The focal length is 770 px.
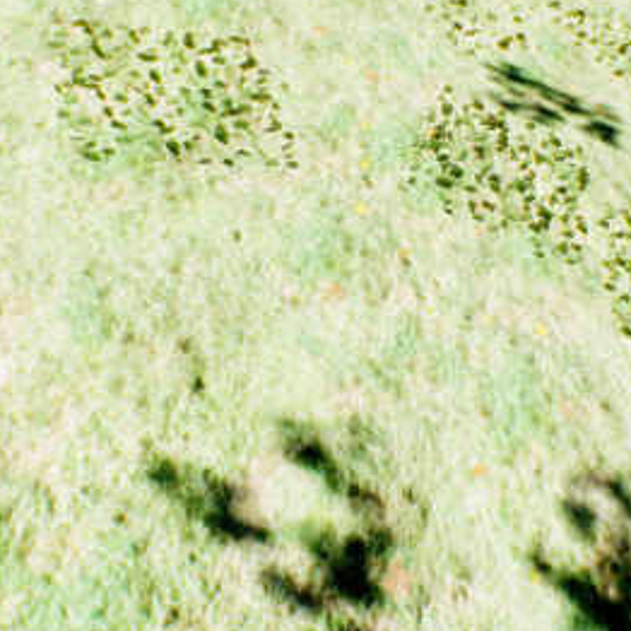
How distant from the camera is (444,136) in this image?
5.89 metres

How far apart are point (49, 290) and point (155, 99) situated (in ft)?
5.76

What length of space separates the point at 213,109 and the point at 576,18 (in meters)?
4.93

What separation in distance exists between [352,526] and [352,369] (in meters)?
0.87

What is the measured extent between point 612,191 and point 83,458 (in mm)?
4597

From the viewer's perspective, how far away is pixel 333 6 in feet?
22.0

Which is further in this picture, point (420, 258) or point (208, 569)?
point (420, 258)

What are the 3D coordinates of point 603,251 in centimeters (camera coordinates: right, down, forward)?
(218, -49, 567)

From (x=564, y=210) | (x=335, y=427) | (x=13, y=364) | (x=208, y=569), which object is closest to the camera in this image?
(x=208, y=569)

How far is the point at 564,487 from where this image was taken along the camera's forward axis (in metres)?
4.35

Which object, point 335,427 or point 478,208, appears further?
point 478,208

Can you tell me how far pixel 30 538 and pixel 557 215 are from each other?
160 inches

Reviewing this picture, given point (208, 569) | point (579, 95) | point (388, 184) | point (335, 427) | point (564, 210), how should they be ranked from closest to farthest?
1. point (208, 569)
2. point (335, 427)
3. point (388, 184)
4. point (564, 210)
5. point (579, 95)

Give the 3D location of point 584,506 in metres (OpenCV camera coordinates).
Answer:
(1.46, 1.01, 4.31)

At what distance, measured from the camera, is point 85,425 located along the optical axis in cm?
382

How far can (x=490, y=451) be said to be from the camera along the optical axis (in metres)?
4.35

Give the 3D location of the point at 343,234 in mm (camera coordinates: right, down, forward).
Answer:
(188, -545, 5016)

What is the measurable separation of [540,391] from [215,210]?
2.27 metres

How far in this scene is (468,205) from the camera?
5545 mm

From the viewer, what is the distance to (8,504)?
3540 mm

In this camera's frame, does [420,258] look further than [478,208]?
No

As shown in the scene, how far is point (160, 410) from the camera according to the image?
13.0 feet

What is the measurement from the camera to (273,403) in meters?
4.16
